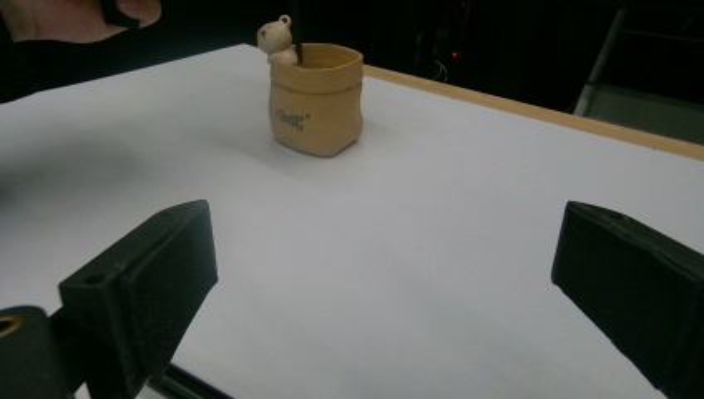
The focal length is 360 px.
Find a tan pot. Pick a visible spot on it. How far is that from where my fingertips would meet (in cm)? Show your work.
Where the fingertips would meet: pixel (380, 220), depth ≈ 11.2 cm
Tan pot: pixel (316, 87), depth ≈ 27.7 cm
Forward = object depth - fingertip depth = 27.7 - 11.2 = 16.5 cm
Right of the fingertips ≈ -3.6 cm
Down from the fingertips ≈ -9.2 cm
Straight-line distance = √(forward² + right² + down²) = √(16.5² + (-3.6)² + (-9.2)²) = 19.2 cm
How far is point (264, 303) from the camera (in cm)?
19.3
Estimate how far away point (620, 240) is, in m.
0.074
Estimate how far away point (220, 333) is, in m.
0.178
